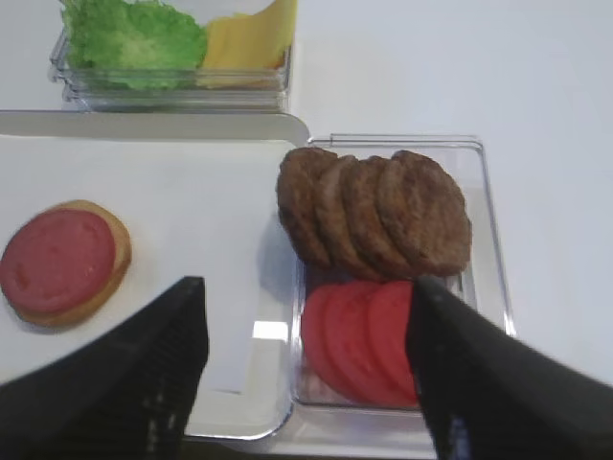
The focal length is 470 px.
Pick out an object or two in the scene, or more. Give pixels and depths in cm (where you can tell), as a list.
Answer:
- clear tub [485, 206]
- red slices [358, 336]: 28.9 cm
- meat patties [382, 213]: 31.2 cm

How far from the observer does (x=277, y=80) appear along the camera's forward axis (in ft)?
1.262

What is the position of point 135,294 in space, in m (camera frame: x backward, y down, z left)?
(-0.355, 0.060, 0.131)

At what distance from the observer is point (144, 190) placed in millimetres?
401

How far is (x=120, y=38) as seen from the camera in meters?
0.408

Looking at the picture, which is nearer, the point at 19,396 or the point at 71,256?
the point at 19,396

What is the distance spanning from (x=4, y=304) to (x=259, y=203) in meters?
0.207

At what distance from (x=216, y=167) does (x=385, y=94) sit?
0.562 ft

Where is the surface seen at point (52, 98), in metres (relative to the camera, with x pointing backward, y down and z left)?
(-0.457, -0.114, 0.249)

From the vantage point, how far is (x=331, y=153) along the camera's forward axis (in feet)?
1.130

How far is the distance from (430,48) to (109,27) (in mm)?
298

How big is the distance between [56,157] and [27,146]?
34 mm

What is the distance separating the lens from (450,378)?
0.092 metres

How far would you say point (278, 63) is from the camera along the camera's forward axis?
15.17 inches

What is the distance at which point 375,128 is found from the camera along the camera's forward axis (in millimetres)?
422

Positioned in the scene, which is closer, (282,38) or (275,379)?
(275,379)

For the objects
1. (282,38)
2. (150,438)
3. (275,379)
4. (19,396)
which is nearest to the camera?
(19,396)

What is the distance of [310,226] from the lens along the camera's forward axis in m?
0.306
